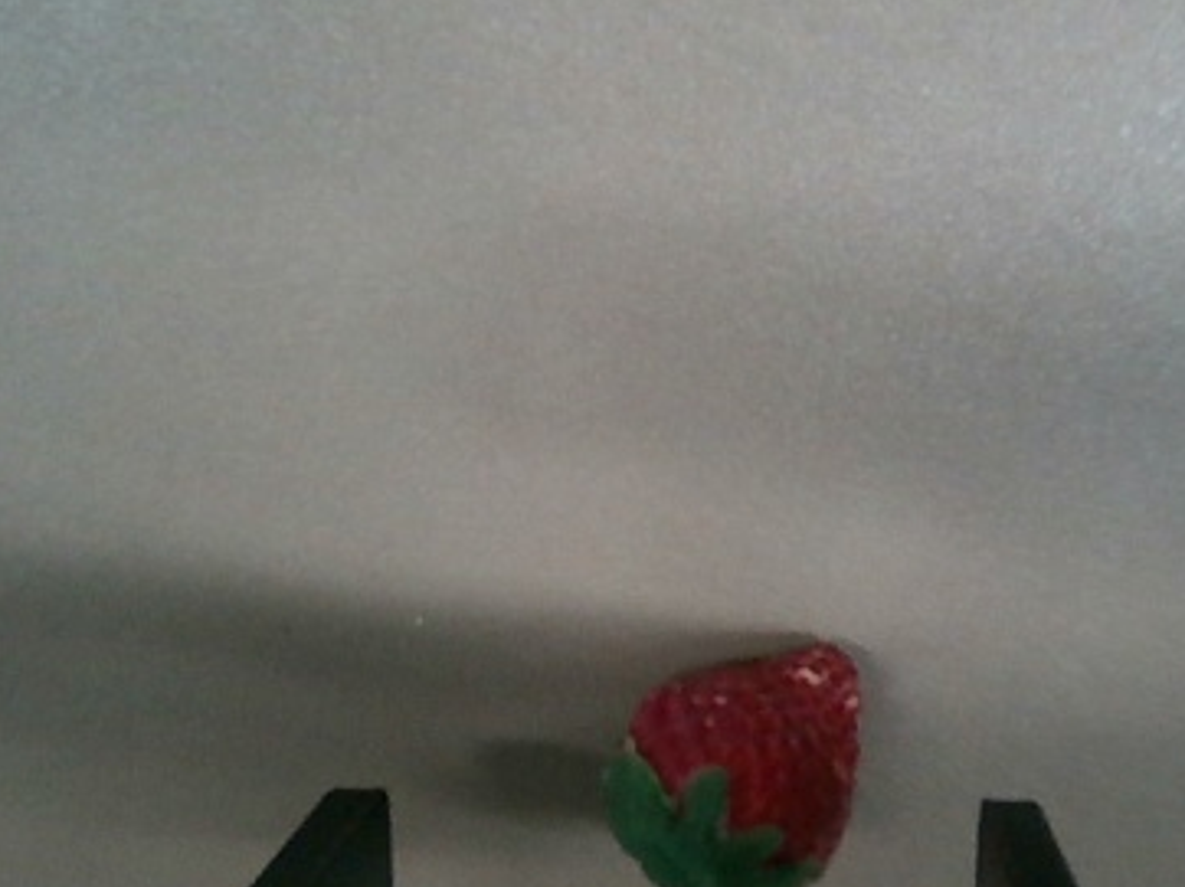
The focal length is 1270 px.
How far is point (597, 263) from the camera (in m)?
0.16
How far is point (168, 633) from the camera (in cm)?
16.2
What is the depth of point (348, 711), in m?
0.17
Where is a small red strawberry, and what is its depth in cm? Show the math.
Location: (734, 767)
Endpoints: (636, 712), (847, 817)
Apparent size = √((847 - 636)² + (817 - 712)²) = 236 px
Real size ≈ 3.0 cm
Depth = focal length × real size / apparent size = 1270 × 3.0 / 236 = 16.1 cm
